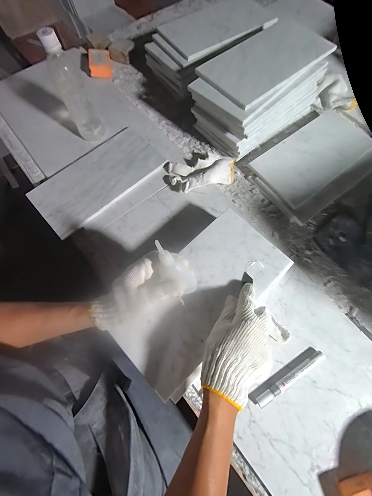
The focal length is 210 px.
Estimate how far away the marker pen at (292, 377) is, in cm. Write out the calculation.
Edges: (253, 403), (320, 350)
Actual size parallel to the image plane ≈ 14.8 cm
Size in the image = √((320 - 253)² + (403 - 350)²) = 85 px
Depth = focal length × actual size / size in the image = 210 × 14.8 / 85 = 36.6 cm
